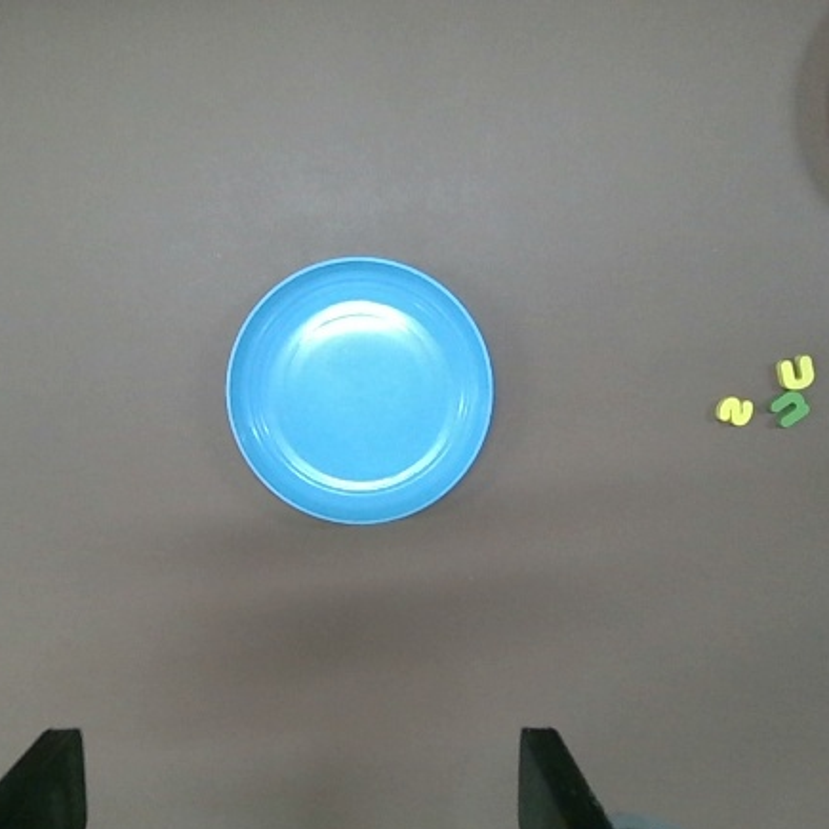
In the end effector's frame, the blue plate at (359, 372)'s up/down displacement from the approach line is 98 millimeters up.
The approach-axis offset between the TCP and the blue plate is 410 millimeters.
Measured sideways from the fingers, the position of the blue plate is 16 millimeters right.
